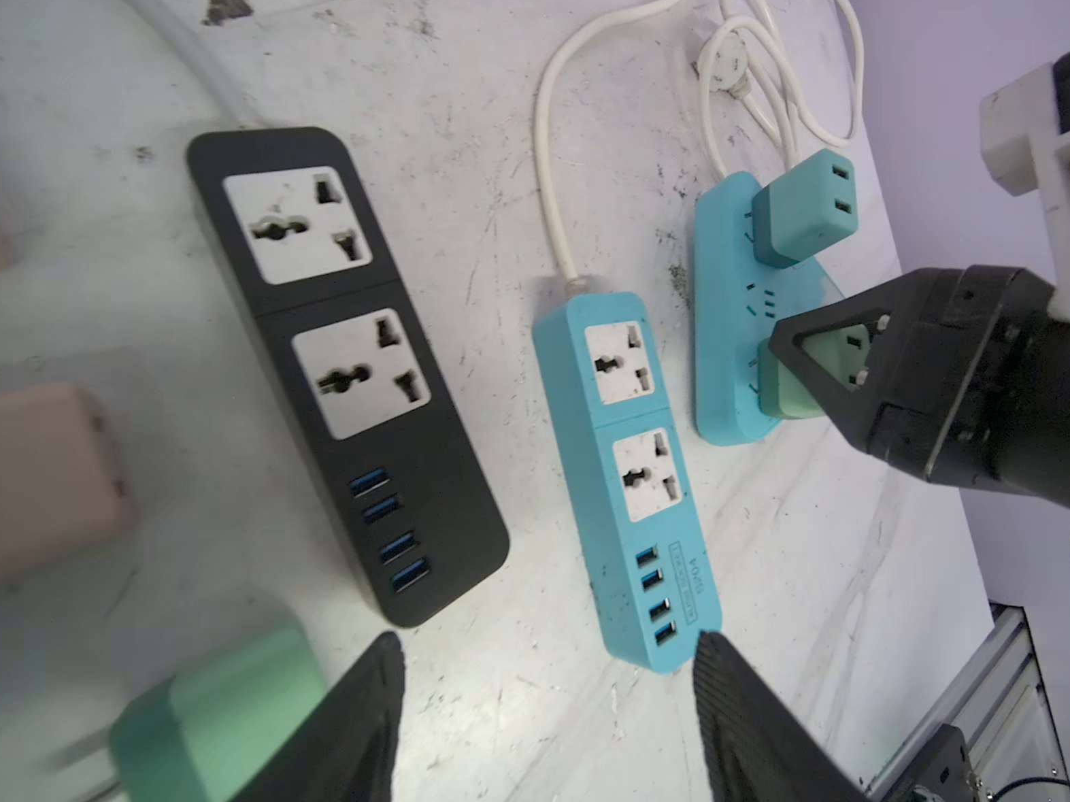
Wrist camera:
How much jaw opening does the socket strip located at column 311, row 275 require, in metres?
~0.048 metres.
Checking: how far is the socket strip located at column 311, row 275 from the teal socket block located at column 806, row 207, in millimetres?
~229 millimetres.
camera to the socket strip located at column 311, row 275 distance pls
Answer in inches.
~5.9 inches.
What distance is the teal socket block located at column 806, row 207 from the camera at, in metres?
~0.233 metres.
